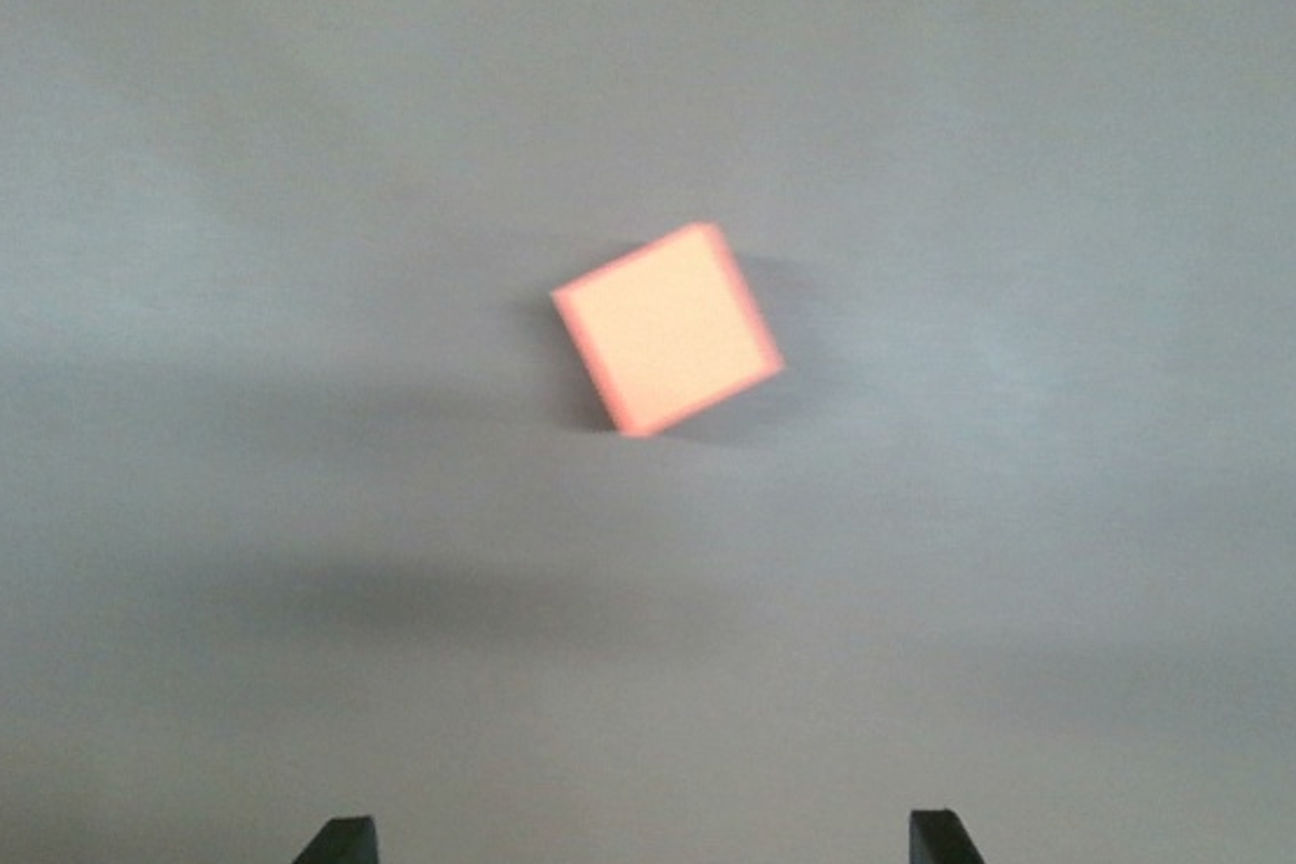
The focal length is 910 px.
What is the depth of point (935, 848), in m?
0.13
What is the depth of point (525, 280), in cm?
38.7
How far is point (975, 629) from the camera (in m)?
0.42
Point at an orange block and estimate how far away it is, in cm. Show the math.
Position in the image: (667, 327)
Endpoints: (588, 369), (749, 291)
Apparent size = sqrt((749 - 588)^2 + (369 - 291)^2) = 179 px
Actual size: about 6.5 cm
Depth = focal length * actual size / apparent size = 910 * 6.5 / 179 = 33.0 cm
